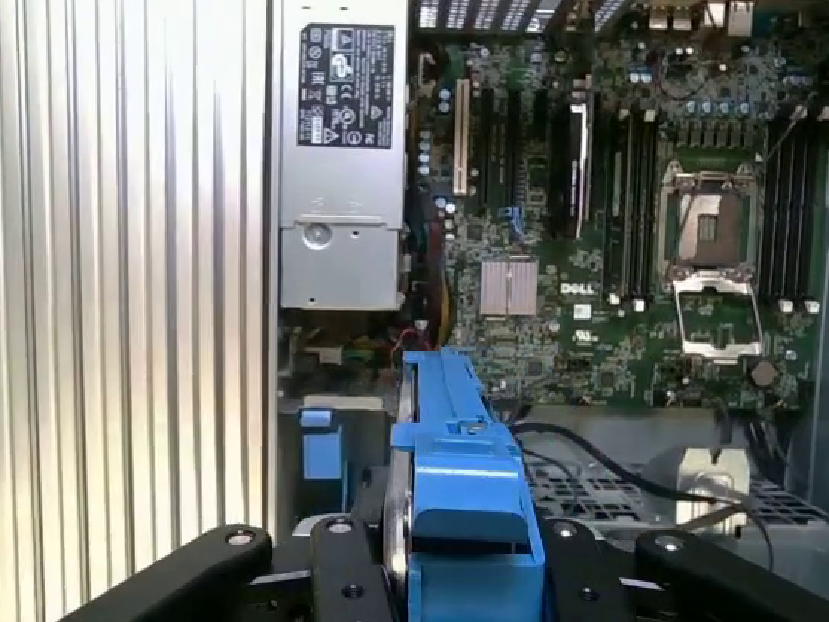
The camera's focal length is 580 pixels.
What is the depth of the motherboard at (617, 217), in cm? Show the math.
Physical span ≈ 29.1 cm
Opposite edges: (612, 403), (624, 30)
Span in the image = √((624 - 612)² + (403 - 30)²) = 373 px
Distance from the camera = focal length × physical span / span in the image = 580 × 29.1 / 373 = 45.2 cm
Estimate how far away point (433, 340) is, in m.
0.407
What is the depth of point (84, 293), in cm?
48.3
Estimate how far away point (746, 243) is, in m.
0.453
